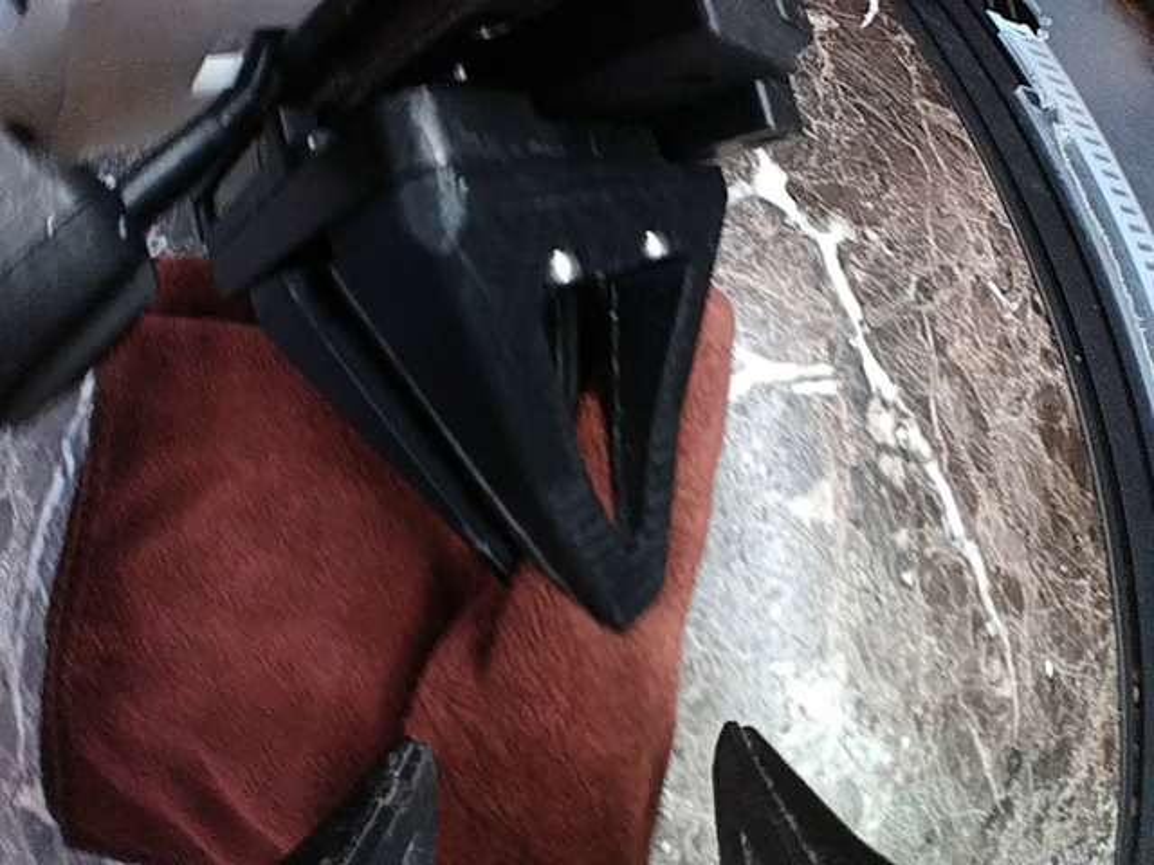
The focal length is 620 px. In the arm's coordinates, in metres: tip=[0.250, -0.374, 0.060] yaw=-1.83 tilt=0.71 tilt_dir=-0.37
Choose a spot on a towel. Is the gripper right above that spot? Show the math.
Towel: pixel (271, 617)
Going straight down, the gripper lands at: (576, 762)
Offset right in the picture ≈ -0.065 m
Offset up in the picture ≈ 0.023 m
Picture right, in the arm's axes = (cos(yaw), sin(yaw)) = (cos(-1.83), sin(-1.83)) = (-0.256, -0.967)
Picture up, in the arm's axes = (-sin(yaw), cos(yaw)) = (0.967, -0.256)
Move = offset right * picture right + offset up * picture up = -0.065 * (-0.256, -0.967) + 0.023 * (0.967, -0.256) = (0.039, 0.057) m
Target = tip + move = (0.250, -0.374) + (0.039, 0.057) = (0.289, -0.317) m
Length of the move = sqrt(0.039^2 + 0.057^2) = 0.069 m
Lined up (within 0.02 m)? 0.069 >= 0.02, so no
